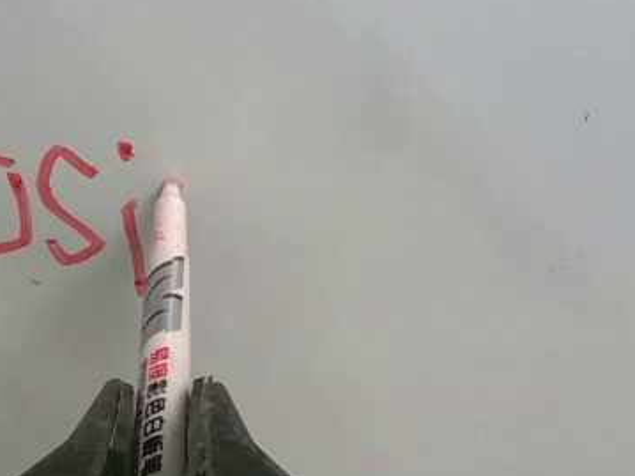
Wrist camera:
Weighing pixel (x=448, y=434) against pixel (x=351, y=53) for camera distance, the nearer is pixel (x=351, y=53).
The additional distance from the camera to pixel (x=223, y=315), beyond pixel (x=250, y=52), is 3.5 cm.
In camera coordinates, pixel (x=216, y=167) has a depth of 19.8 cm.
Straight-line distance, pixel (x=216, y=167) to pixel (x=250, y=52): 3.0 cm.
As the crow flies, pixel (x=351, y=53) to pixel (x=248, y=245) is 5.7 cm.
The Euclidean distance from pixel (x=448, y=434) to pixel (x=223, y=315) measures 9.0 cm.
From the lens, pixel (x=496, y=241) is about 22.3 cm away.
The distance between the lens and pixel (x=248, y=245) is 21.1 cm.
